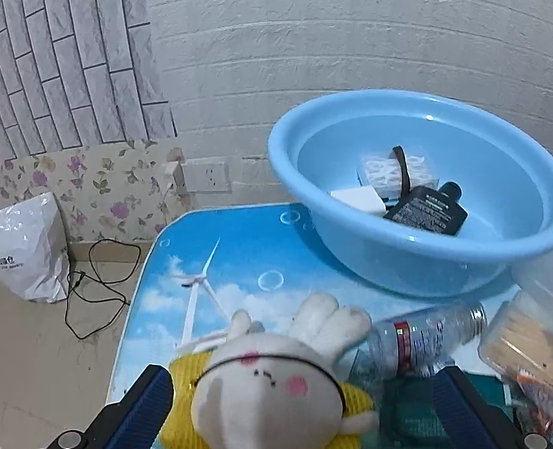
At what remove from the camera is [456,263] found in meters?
0.184

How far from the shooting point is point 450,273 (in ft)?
0.641

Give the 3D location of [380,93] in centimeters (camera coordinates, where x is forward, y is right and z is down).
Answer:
(33.5, 10.8, -14.4)

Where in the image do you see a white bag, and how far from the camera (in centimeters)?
(22, 248), 85.0 centimeters

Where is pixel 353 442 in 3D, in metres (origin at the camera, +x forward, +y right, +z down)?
(0.140, 0.037, 0.107)

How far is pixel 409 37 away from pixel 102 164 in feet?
2.557

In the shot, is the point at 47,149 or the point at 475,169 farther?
the point at 47,149

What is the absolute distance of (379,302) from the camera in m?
0.245

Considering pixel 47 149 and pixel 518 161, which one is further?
pixel 47 149

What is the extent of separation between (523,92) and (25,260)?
4.590 ft

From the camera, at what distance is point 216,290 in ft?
0.888

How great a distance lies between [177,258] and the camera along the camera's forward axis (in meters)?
0.305

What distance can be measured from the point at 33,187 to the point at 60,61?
1.522 feet

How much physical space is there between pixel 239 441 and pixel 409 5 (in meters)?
0.669

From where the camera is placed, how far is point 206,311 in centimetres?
25.4

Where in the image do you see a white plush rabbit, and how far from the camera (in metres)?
(269,403), 0.137 metres

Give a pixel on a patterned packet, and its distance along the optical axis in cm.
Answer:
(397,170), 32.5 cm

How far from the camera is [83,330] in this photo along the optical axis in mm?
879

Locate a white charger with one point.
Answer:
[358, 198]

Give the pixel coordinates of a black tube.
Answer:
[433, 212]

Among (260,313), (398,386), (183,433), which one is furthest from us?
(260,313)

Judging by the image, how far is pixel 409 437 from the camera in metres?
0.158

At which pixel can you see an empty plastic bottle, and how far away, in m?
(421, 334), 0.184 m
